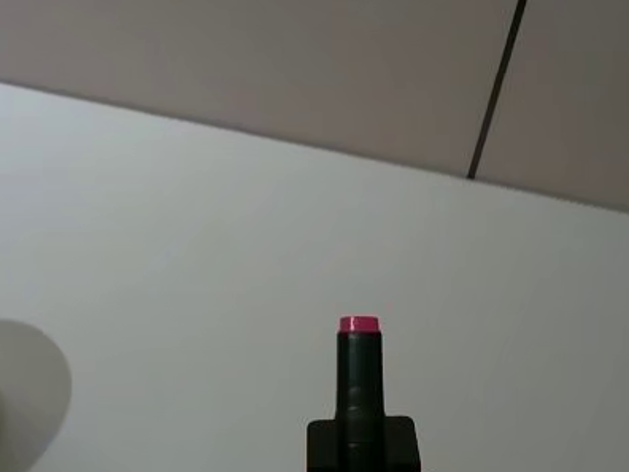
In this image, is the surface at 300,81 over 20cm away from the camera? True or false? true
How distant is the pen at 359,371 from the surface at 150,5? Give it in centimeters. approximately 28.5cm
Find the real distance, not the image one, between the surface at 27,2 and the surface at 300,81. Give it in centimeters. approximately 17.5cm
Between the surface at 121,150 and the surface at 536,263, what's the distance? Give it in centimeters. approximately 25.4cm
